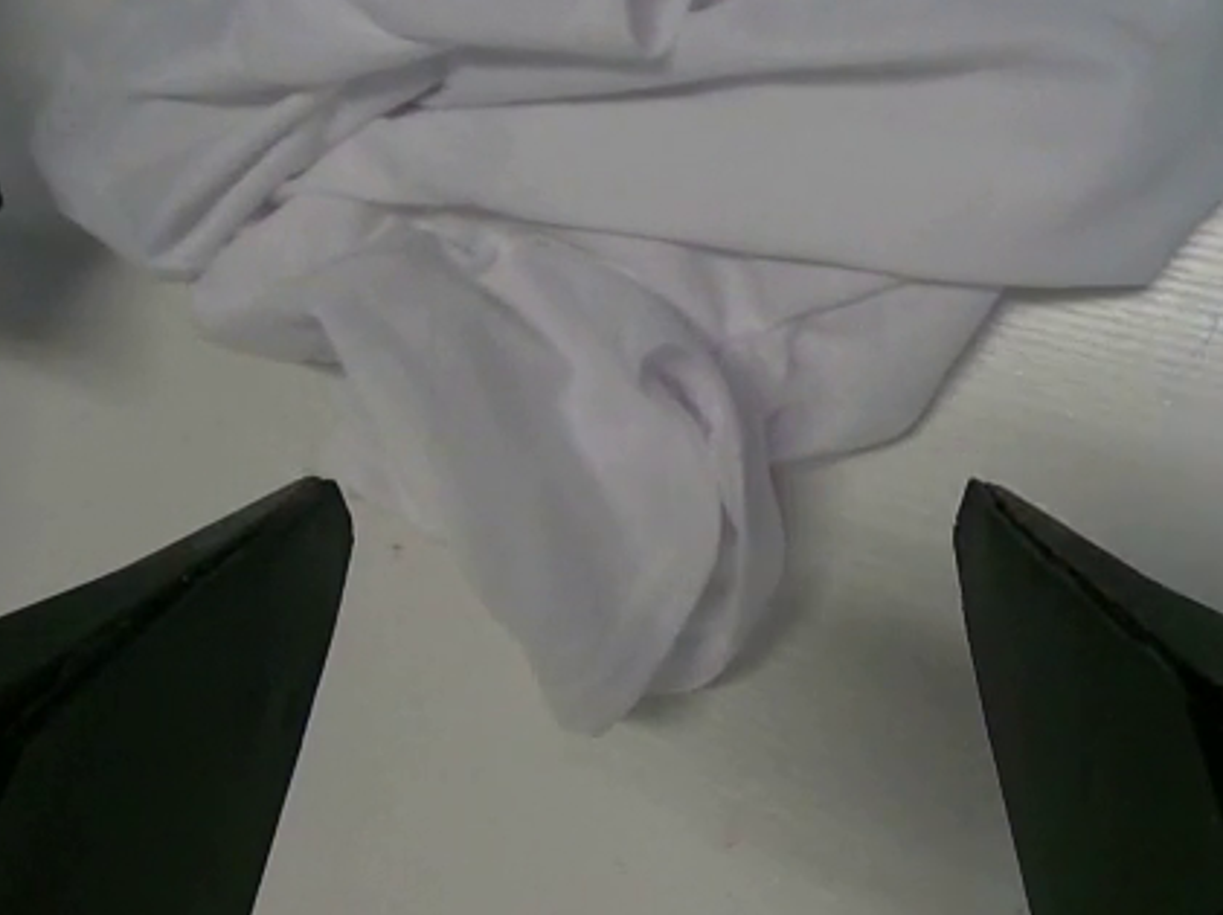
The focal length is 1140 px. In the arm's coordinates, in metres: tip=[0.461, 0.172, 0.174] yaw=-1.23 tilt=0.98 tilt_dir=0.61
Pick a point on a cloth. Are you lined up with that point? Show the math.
Cloth: pixel (643, 45)
Where the gripper would land, going straight down: (892, 471)
Error right in the picture ≈ -0.049 m
Error up in the picture ≈ 0.101 m
Picture right, in the arm's axes = (cos(yaw), sin(yaw)) = (cos(-1.23), sin(-1.23)) = (0.334, -0.942)
Picture up, in the arm's axes = (-sin(yaw), cos(yaw)) = (0.942, 0.334)
Move = error right × picture right + error up × picture up = -0.049 × (0.334, -0.942) + 0.101 × (0.942, 0.334) = (0.079, 0.080) m
Goal = tip + move = (0.461, 0.172) + (0.079, 0.080) = (0.540, 0.252) m
Distance to move = √(0.079² + 0.080²) = 0.112 m
Lined up (within 0.02 m)? 0.112 ≥ 0.02, so no
